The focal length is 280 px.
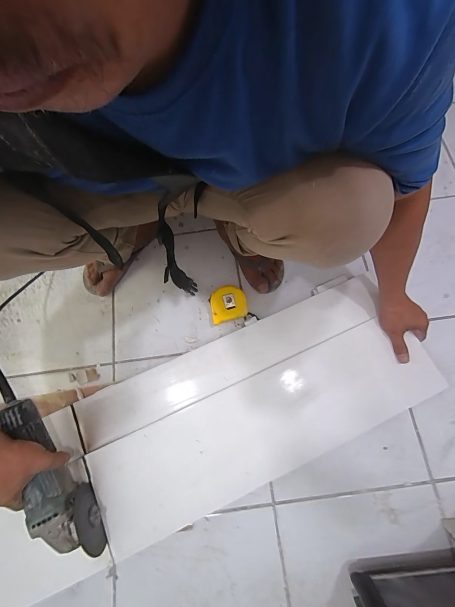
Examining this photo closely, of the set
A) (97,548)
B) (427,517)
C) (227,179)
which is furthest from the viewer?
(427,517)

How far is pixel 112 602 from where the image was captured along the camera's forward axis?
473 mm

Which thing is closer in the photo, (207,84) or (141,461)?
(207,84)

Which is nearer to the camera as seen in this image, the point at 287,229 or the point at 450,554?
the point at 287,229

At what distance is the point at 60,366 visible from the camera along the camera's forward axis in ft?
1.96

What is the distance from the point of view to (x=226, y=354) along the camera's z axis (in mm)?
564

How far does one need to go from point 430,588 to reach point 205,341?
52.3cm

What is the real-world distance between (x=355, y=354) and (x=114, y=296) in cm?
54.4

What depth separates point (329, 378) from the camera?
55.5 centimetres

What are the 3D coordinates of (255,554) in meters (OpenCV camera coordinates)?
(0.049, 0.439, 0.484)

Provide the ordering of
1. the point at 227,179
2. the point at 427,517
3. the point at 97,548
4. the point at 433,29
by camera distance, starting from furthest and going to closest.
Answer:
the point at 427,517
the point at 97,548
the point at 227,179
the point at 433,29

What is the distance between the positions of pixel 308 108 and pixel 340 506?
0.61 metres

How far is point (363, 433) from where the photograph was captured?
0.53 metres

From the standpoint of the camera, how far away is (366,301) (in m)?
0.59

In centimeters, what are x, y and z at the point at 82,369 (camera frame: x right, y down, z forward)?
(-31.0, 14.1, 59.3)

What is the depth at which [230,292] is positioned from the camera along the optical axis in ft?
1.93

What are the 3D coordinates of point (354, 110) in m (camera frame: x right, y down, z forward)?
(0.091, -0.139, 0.199)

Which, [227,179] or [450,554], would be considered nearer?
[227,179]

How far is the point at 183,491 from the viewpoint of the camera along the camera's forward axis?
47.4cm

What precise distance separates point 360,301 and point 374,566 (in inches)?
18.29

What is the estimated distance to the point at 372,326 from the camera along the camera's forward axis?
57.1cm

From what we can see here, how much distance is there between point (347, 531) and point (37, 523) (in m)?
0.50

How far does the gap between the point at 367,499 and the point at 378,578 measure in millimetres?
105
